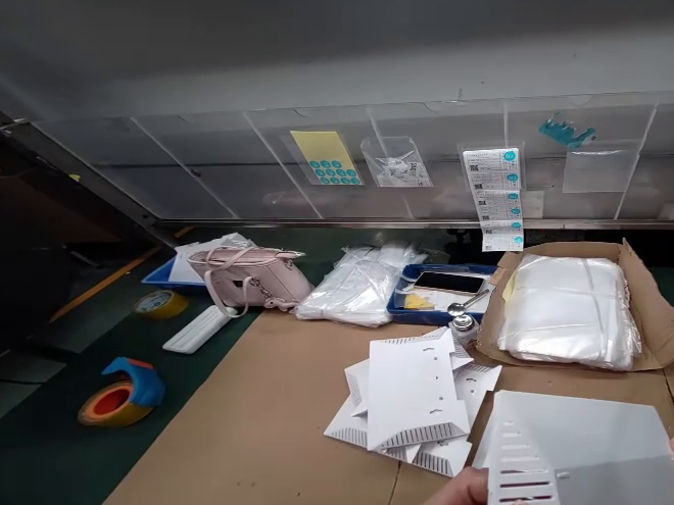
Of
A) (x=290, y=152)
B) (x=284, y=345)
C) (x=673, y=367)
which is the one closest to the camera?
(x=673, y=367)

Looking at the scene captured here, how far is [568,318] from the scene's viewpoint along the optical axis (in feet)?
1.61

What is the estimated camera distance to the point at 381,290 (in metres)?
0.76

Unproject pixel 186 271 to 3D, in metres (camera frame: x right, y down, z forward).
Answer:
(-0.376, 0.078, 1.151)

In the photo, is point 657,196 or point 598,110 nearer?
point 598,110

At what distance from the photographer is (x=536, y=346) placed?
488 mm

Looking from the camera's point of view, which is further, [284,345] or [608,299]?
[284,345]

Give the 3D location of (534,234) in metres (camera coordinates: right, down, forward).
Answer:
(0.537, -0.080, 0.823)

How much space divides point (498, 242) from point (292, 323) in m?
0.55

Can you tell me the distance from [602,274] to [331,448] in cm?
67.2

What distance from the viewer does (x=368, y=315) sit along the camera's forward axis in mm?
744

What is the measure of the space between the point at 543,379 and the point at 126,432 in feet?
2.61

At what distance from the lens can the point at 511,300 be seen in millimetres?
617

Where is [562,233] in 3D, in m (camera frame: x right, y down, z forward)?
(0.618, -0.085, 0.796)

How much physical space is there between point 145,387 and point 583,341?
0.88 m

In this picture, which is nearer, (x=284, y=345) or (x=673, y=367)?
(x=673, y=367)

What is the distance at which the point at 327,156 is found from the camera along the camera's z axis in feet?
2.27

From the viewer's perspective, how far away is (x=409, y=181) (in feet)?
2.12

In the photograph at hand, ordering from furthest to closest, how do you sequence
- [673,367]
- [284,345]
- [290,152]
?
[284,345]
[290,152]
[673,367]

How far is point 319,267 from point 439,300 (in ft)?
1.45

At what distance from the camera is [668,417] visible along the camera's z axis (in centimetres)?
33.9

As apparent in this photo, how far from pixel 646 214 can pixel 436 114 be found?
47.1 cm

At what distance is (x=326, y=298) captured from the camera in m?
0.84
